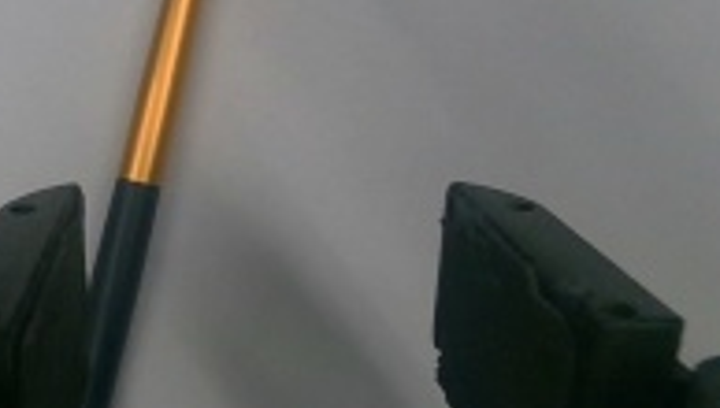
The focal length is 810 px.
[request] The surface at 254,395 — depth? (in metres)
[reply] I'd estimate 0.137 metres.
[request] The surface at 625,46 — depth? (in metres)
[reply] I'd estimate 0.147 metres.
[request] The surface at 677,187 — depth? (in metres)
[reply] I'd estimate 0.148 metres.
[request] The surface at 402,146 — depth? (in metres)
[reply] I'd estimate 0.141 metres.
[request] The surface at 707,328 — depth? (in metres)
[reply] I'd estimate 0.149 metres.
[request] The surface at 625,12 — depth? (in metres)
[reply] I'd estimate 0.147 metres.
